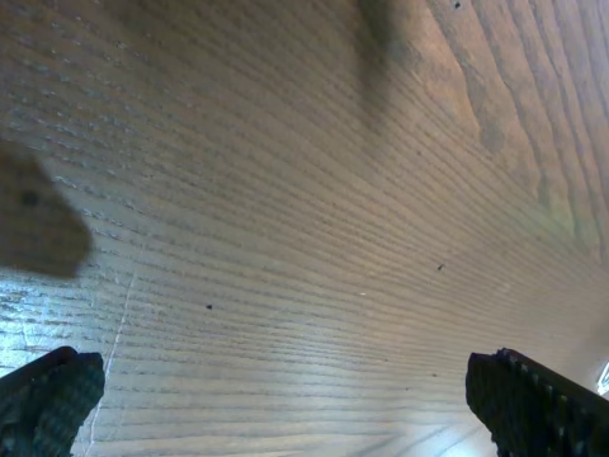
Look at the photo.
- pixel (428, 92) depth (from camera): 153 mm
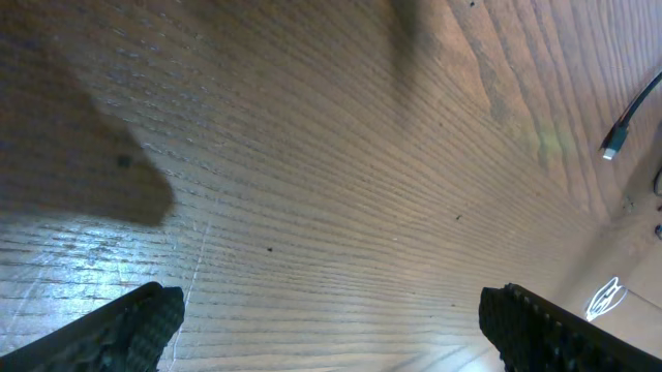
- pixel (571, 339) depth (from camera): 64 mm
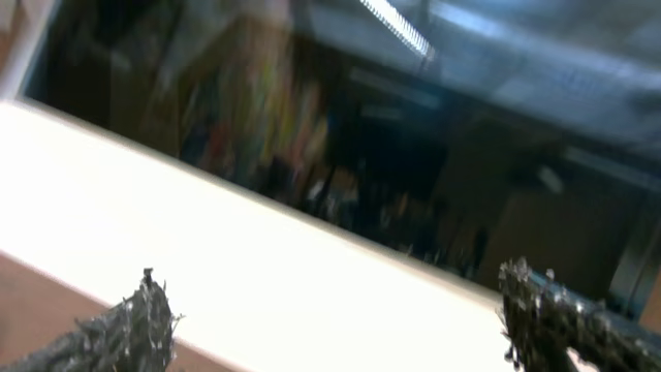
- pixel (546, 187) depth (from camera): 740 mm
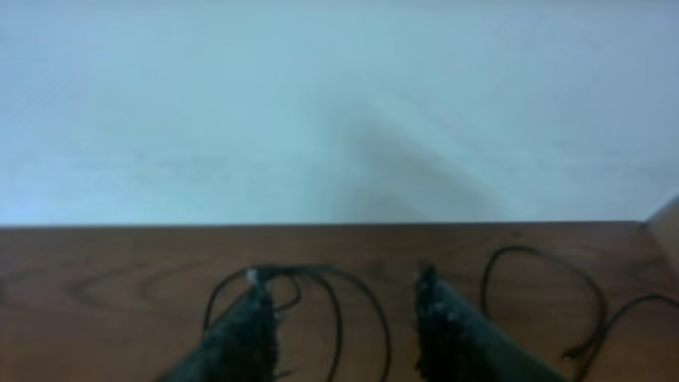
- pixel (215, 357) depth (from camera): 63 mm
